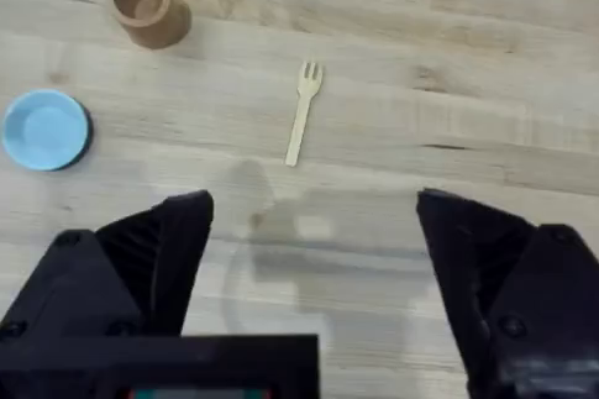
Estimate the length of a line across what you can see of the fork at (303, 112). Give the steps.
Actual size: about 11.2 cm
Edges: (293, 165), (314, 61)
Size in pixels = sqrt((314 - 293)^2 + (165 - 61)^2) = 106 px
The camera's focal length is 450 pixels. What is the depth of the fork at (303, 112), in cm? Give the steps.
Depth = focal length * actual size / size in pixels = 450 * 11.2 / 106 = 47.5 cm
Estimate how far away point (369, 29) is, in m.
0.486
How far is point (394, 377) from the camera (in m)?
0.457
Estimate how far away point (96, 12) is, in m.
0.461
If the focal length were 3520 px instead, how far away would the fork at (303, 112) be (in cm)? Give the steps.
Depth = focal length * actual size / size in pixels = 3520 * 11.2 / 106 = 371.9 cm
